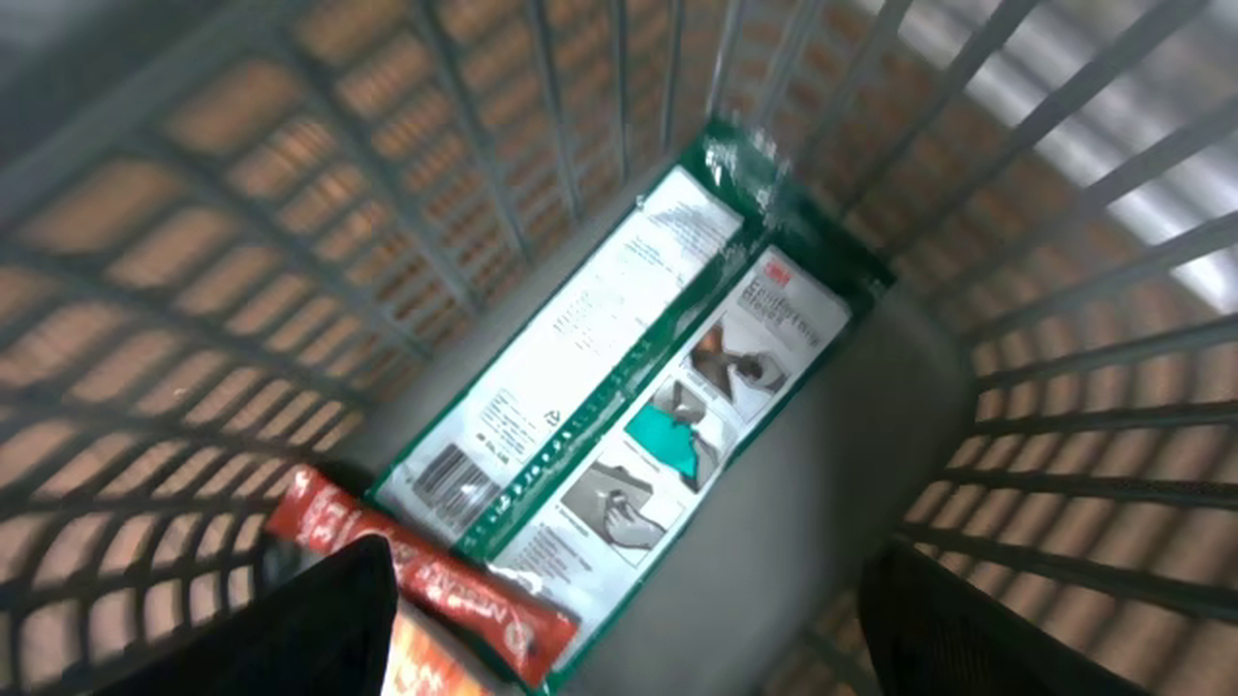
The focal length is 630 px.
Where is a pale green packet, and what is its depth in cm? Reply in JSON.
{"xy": [556, 474], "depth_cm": 32.0}
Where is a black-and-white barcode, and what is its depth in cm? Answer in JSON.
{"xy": [453, 486], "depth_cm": 31.9}
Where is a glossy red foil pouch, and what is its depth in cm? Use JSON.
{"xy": [320, 519], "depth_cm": 30.2}
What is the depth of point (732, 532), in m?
0.318
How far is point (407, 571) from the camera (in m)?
0.301
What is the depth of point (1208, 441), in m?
0.204
